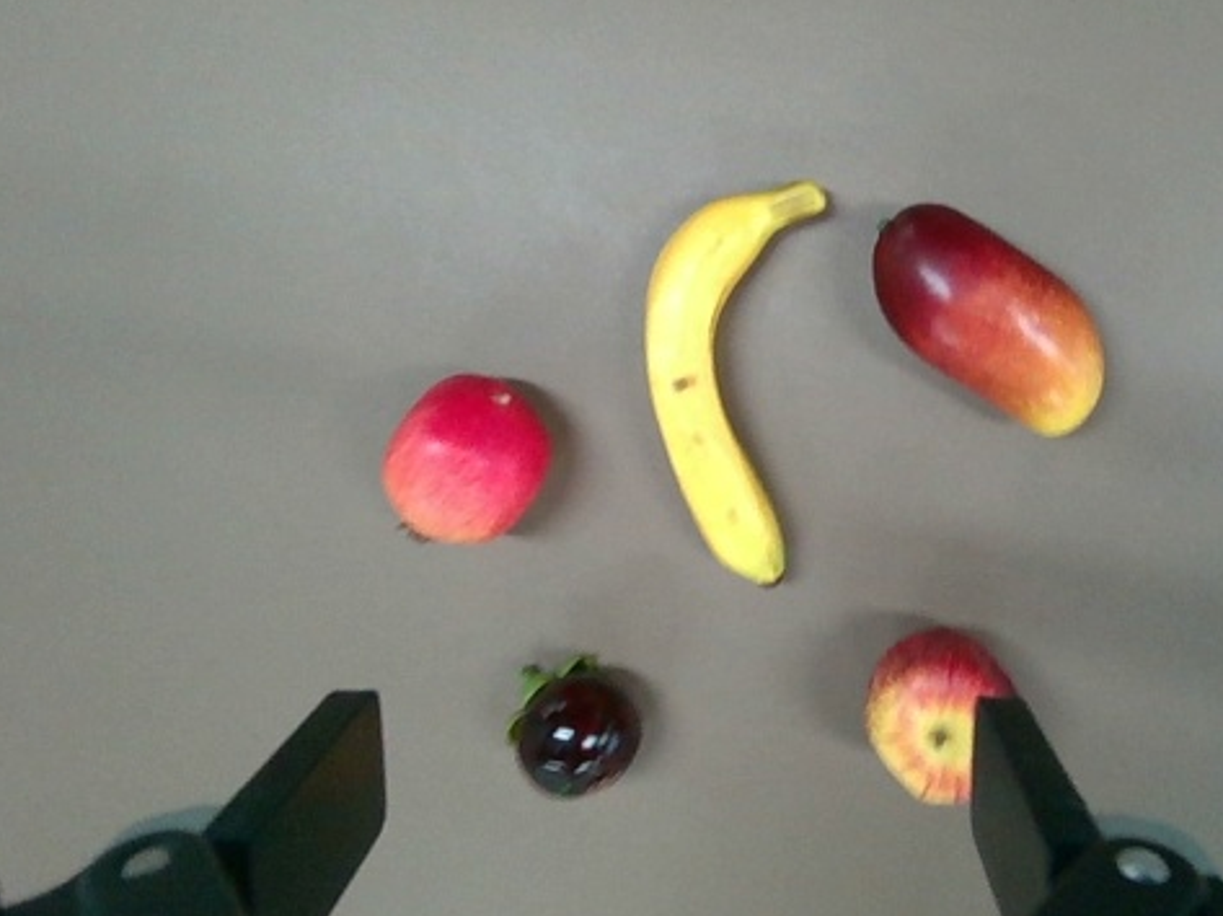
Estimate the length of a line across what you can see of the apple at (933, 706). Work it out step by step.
Real size ≈ 7.2 cm
Edge pixels: (900, 783), (965, 634)
Size in the image = √((965 − 900)² + (783 − 634)²) = 163 px
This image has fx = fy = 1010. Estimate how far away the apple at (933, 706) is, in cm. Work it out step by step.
Depth = focal length × real size ÷ size in the image = 1010 × 7.2 ÷ 163 = 44.6 cm
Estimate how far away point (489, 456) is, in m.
0.456
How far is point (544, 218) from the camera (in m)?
0.507
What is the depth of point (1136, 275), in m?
0.467
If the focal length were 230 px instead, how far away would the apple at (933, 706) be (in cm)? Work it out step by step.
Depth = focal length × real size ÷ size in the image = 230 × 7.2 ÷ 163 = 10.2 cm
